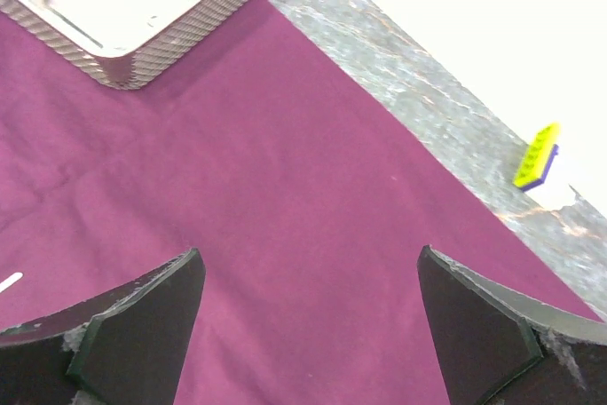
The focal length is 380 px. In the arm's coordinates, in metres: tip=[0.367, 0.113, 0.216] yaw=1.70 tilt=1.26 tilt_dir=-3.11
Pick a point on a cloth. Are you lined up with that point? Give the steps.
Cloth: at (248, 162)
Where the gripper would land if lowered straight down: (243, 312)
Gap right in the image ≈ -0.004 m
Gap up in the image ≈ 0.143 m
Image right, in the arm's axes = (cos(yaw), sin(yaw)) = (cos(1.70), sin(1.70)) = (-0.129, 0.992)
Image up, in the arm's axes = (-sin(yaw), cos(yaw)) = (-0.992, -0.129)
Move = gap right × image right + gap up × image up = -0.004 × (-0.129, 0.992) + 0.143 × (-0.992, -0.129) = (-0.141, -0.022) m
Goal = tip + move = (0.367, 0.113) + (-0.141, -0.022) = (0.226, 0.091) m
Length of the move = √((-0.141)² + (-0.022)²) = 0.143 m
Lined up (within 0.02 m)? 0.143 ≥ 0.02, so no
